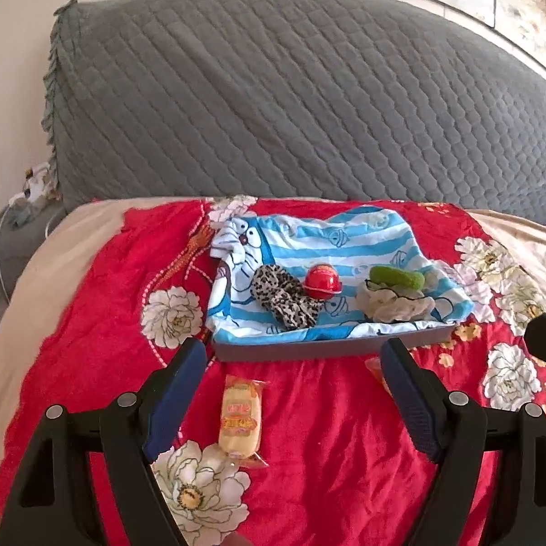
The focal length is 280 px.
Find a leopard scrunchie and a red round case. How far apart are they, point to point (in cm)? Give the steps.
Leopard scrunchie: at (284, 294), depth ≈ 34.7 cm
Red round case: at (323, 281), depth ≈ 35.2 cm
Gap across the image ≈ 5.1 cm
Depth gap = 35.2 - 34.7 = 0.5 cm
Straight-line distance = √(gap across the image² + depth gap²) = √(5.1² + 0.5²) = 5.1 cm
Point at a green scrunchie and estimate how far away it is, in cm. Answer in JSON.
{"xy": [396, 276], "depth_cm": 33.3}
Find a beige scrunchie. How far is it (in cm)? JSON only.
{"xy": [393, 306], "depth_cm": 31.3}
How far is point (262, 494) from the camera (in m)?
0.192
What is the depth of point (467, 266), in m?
0.446
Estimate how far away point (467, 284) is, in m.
0.413
